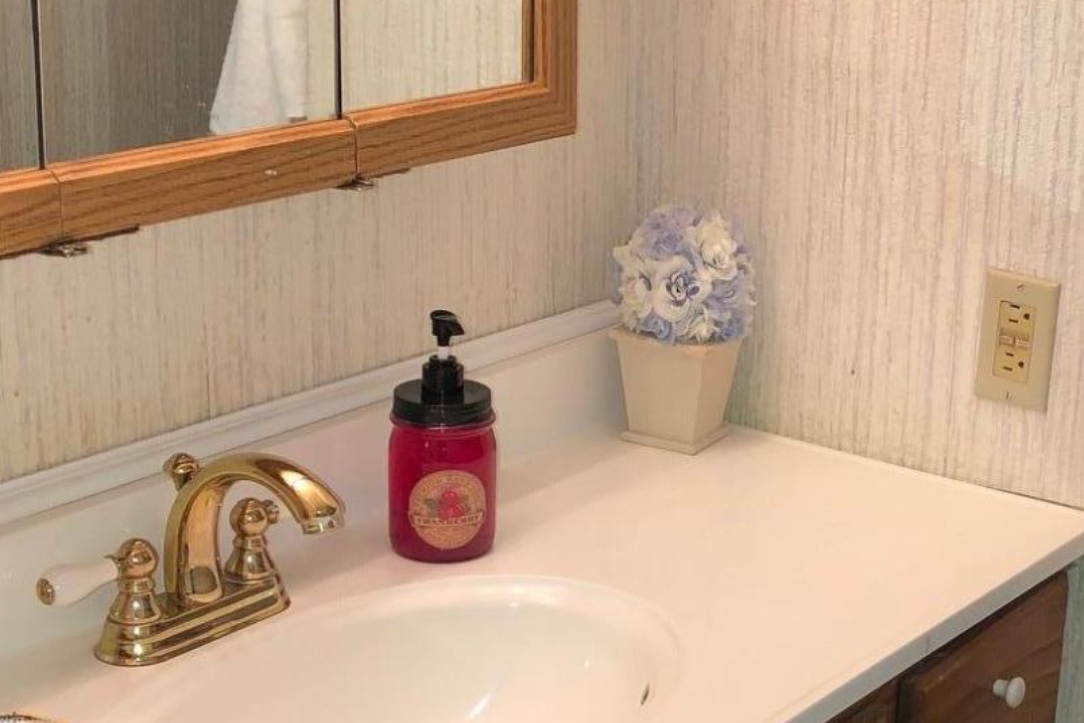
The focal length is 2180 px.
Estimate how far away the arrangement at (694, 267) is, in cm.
194.6
